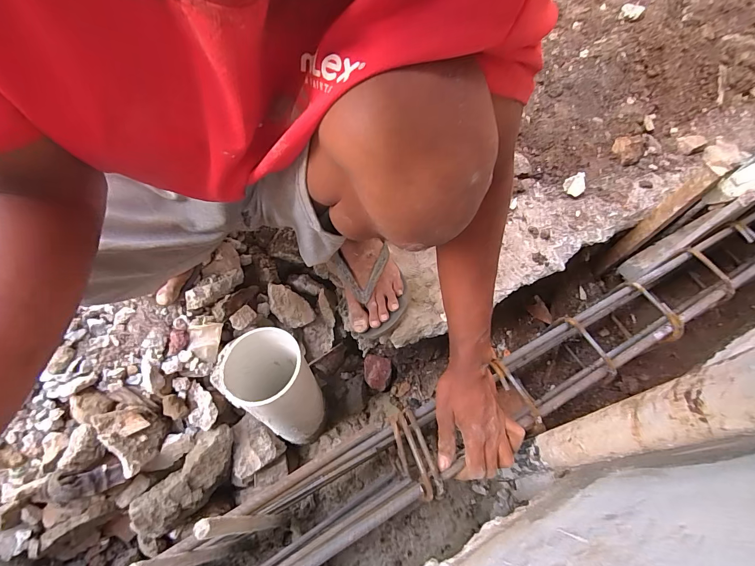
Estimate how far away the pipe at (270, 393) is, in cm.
58.9
